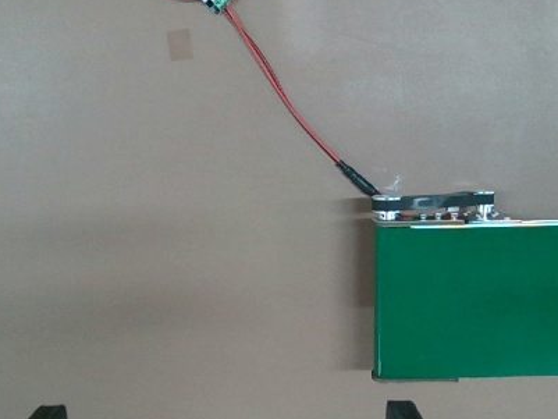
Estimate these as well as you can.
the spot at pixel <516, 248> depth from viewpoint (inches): 20
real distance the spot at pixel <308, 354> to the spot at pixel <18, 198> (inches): 14
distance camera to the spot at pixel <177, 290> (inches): 23
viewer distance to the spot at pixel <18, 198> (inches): 22
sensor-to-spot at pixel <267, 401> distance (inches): 24
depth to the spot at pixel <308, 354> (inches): 23
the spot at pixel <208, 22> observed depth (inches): 21
